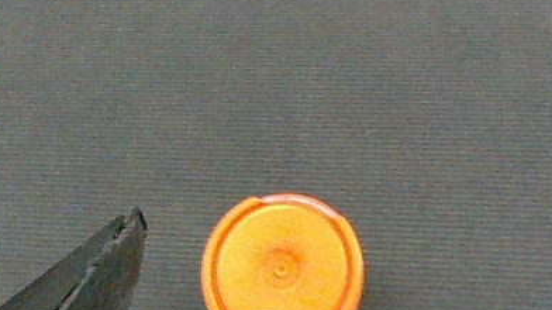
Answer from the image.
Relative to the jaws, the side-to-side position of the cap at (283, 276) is 1.6 cm left.
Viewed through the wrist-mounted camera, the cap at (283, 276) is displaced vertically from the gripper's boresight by 5.6 cm down.
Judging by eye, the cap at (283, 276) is 16.6 cm from the camera.
